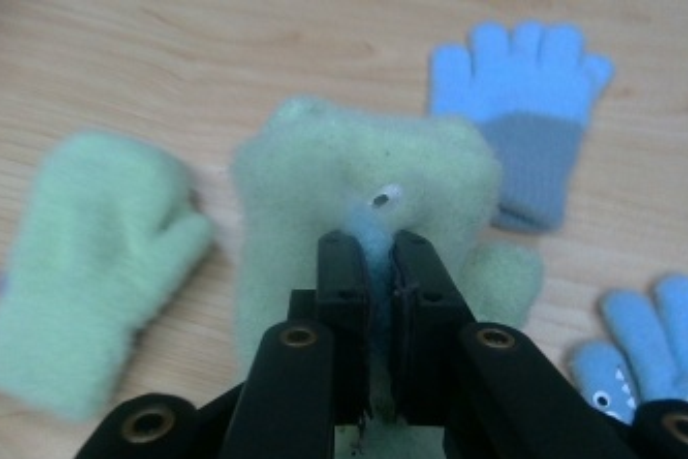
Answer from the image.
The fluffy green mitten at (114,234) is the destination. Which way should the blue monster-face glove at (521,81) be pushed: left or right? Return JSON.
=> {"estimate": "left"}
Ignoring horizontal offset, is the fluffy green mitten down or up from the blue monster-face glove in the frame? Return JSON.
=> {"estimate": "down"}
